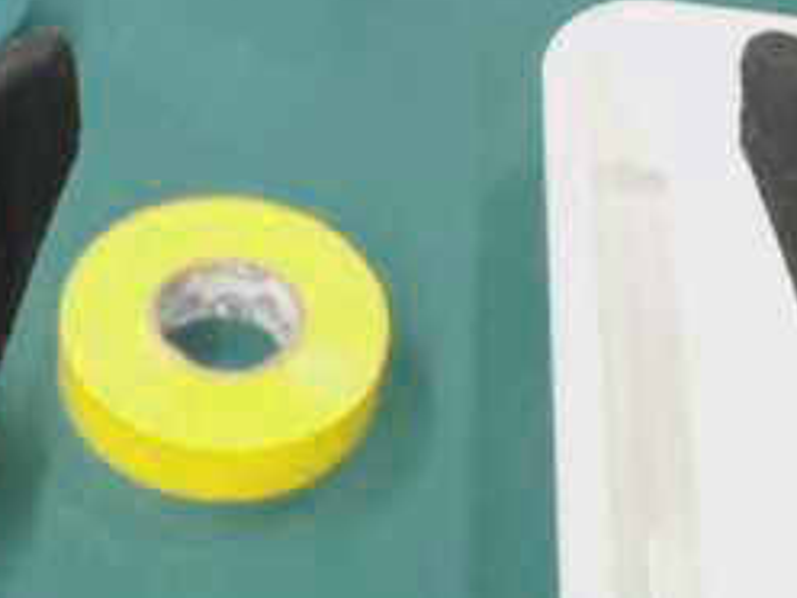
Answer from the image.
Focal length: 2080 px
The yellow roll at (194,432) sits 17.2 in from the camera.
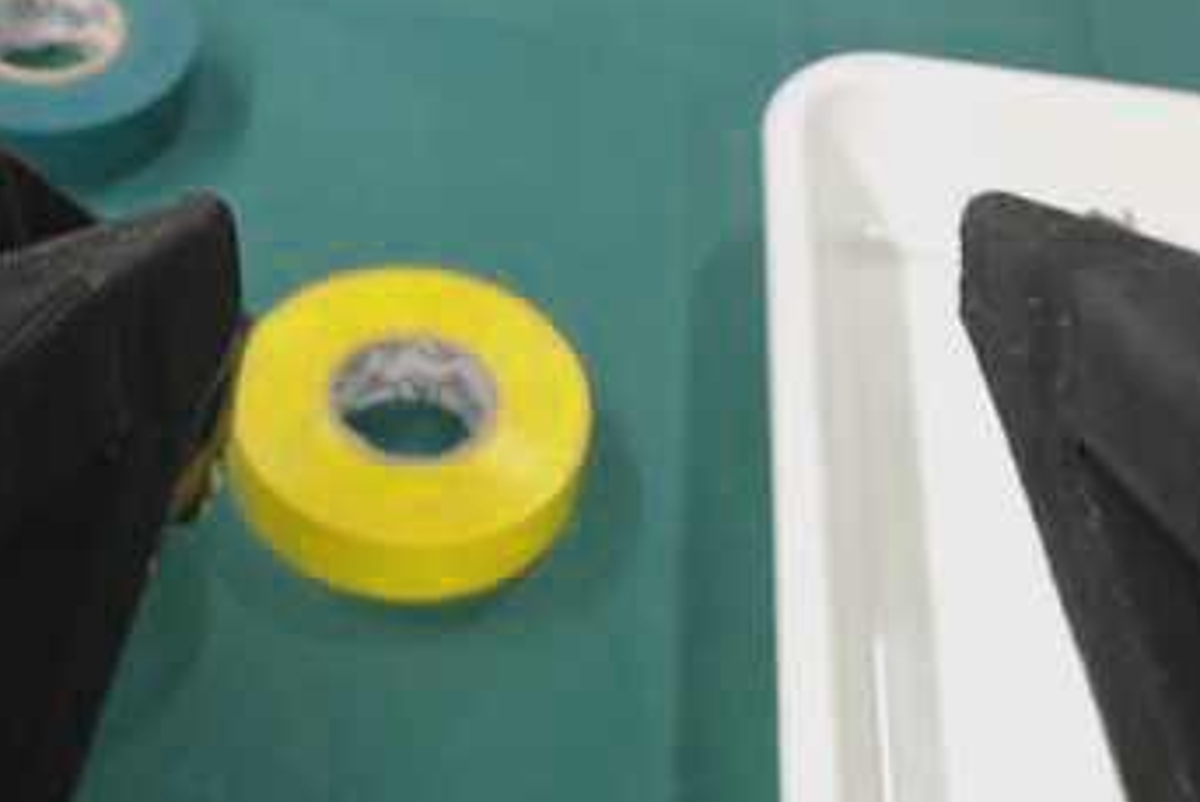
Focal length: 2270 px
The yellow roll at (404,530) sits 17.0 in from the camera.
